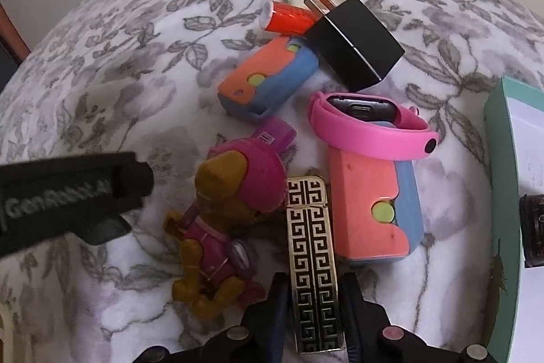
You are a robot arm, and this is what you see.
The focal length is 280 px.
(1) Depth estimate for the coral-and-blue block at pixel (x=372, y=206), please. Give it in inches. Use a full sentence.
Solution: From the lens, the coral-and-blue block at pixel (x=372, y=206) is about 4.6 in away.
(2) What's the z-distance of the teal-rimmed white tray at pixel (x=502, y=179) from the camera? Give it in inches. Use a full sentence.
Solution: The distance between the lens and the teal-rimmed white tray at pixel (x=502, y=179) is 4.7 in.
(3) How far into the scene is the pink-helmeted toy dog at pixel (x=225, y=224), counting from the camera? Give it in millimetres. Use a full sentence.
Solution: The camera is separated from the pink-helmeted toy dog at pixel (x=225, y=224) by 110 mm.
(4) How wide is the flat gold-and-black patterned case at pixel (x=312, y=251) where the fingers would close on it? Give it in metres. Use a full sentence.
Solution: Measured across, the flat gold-and-black patterned case at pixel (x=312, y=251) comes to 0.019 m.
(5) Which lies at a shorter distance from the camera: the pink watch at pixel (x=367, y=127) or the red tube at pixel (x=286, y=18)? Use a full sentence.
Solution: Between the pink watch at pixel (x=367, y=127) and the red tube at pixel (x=286, y=18), the lens is nearest to the pink watch.
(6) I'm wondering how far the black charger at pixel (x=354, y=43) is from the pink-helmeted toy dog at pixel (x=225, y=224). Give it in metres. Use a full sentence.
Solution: The straight-line distance between the pink-helmeted toy dog at pixel (x=225, y=224) and the black charger at pixel (x=354, y=43) is 0.115 m.
